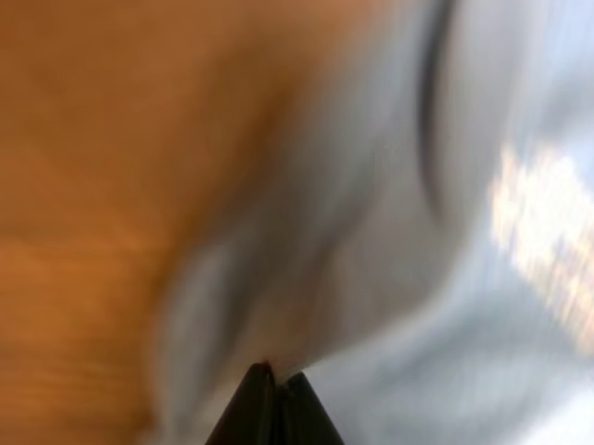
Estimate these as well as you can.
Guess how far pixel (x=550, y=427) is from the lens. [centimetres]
14.7 cm

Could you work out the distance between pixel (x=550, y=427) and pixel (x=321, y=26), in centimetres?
14.5 cm

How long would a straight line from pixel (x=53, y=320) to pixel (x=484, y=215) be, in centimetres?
14.6 cm

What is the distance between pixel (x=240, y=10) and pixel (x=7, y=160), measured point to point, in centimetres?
8.8 cm

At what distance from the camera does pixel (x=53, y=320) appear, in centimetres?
15.2 cm

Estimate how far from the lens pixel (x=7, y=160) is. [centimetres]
14.0 cm

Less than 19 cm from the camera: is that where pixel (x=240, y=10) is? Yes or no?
yes

